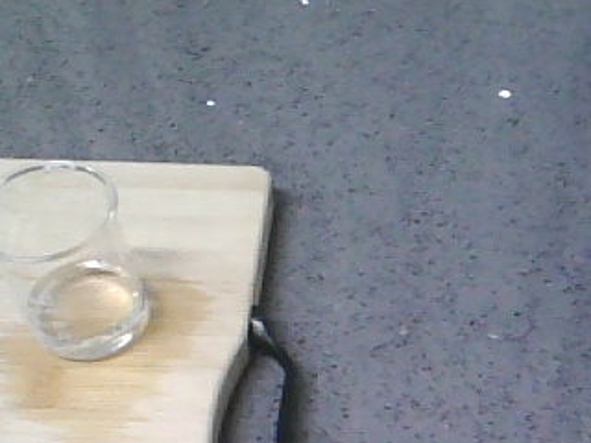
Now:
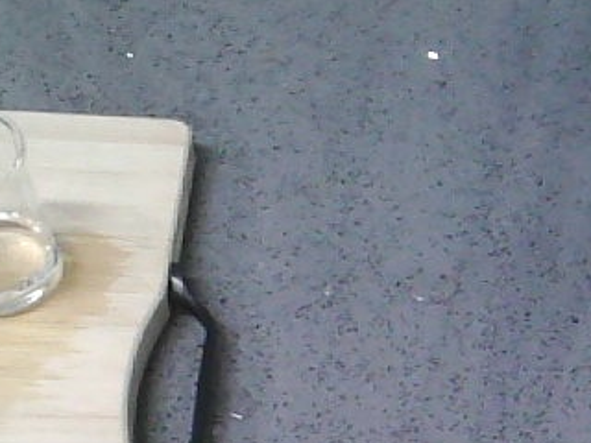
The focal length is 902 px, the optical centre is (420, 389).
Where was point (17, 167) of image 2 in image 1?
[110, 219]
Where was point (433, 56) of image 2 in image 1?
[505, 94]
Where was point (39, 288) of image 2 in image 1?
[127, 333]
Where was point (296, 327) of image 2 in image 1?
[371, 366]
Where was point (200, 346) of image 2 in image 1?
[279, 386]
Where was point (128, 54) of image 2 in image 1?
[209, 102]
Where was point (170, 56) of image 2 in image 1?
[249, 103]
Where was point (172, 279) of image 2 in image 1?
[253, 322]
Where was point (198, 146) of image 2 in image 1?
[276, 191]
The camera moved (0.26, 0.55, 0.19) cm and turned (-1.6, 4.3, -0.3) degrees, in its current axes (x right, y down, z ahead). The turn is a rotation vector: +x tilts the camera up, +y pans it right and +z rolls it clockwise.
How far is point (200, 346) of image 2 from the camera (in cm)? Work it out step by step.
Match in image 1: (279, 386)
Lens distortion: small
Without the rotation = (279, 386) rotated by (1.6, -4.3, 0.3) degrees = (209, 360)
Disparity in y = 360 - 346 = 14 px
Pixels from centre = 360 - 389 = -29 px
Depth = (focal length * move down - pixels from centre * move ahead) / disparity = (902 * 0.55 - (-29) * 0.19) / 14 = (496.1 - (-5.51)) / 14 = 501.61 / 14 = 35.8 cm
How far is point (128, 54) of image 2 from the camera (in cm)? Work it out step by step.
Match in image 1: (209, 102)
Lens distortion: small
Without the rotation = (209, 102) rotated by (1.6, -4.3, 0.3) degrees = (135, 66)
Disparity in y = 66 - 54 = 12 px
Pixels from centre = 66 - 389 = -323 px
Depth = (focal length * move down - pixels from centre * move ahead) / disparity = (902 * 0.55 - (-323) * 0.19) / 12 = (496.1 - (-61.37)) / 12 = 557.47 / 12 = 46.5 cm
